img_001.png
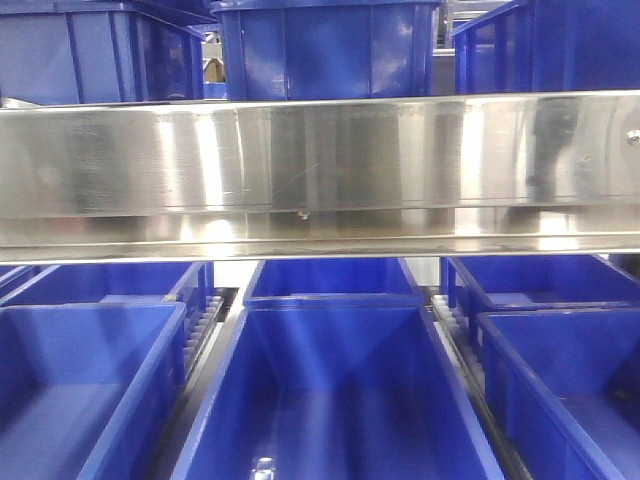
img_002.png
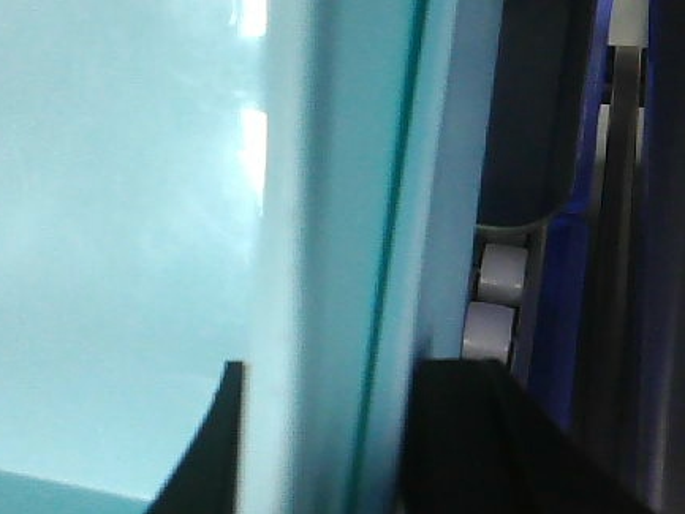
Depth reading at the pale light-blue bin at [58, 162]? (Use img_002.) The camera is 20 cm from the pale light-blue bin at [58, 162].
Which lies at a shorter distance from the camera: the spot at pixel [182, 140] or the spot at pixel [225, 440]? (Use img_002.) Looks like the spot at pixel [225, 440].
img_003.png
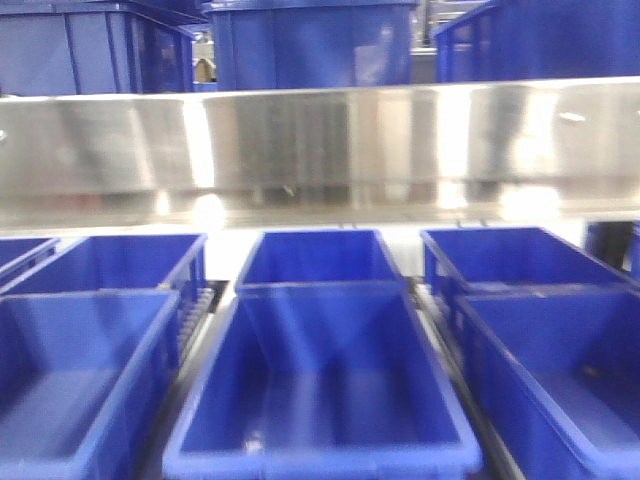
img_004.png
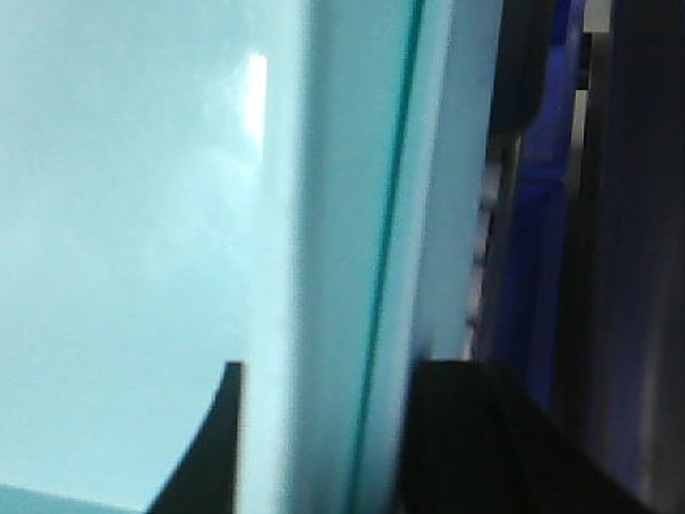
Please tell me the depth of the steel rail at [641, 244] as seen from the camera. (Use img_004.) Close to 35 cm.
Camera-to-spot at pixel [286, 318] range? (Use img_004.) Approximately 7 cm.
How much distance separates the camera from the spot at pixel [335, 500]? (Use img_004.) Looks like 9 cm.
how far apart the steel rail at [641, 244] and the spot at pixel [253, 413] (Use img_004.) It comes to 31 cm.
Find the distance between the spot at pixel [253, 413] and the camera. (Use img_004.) It's about 7 cm away.
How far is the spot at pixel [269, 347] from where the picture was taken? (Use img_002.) It's 7 cm away.
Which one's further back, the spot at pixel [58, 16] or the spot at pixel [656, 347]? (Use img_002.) I think the spot at pixel [656, 347].
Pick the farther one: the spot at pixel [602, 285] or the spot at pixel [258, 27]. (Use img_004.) The spot at pixel [602, 285].
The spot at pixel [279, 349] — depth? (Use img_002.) 7 cm.
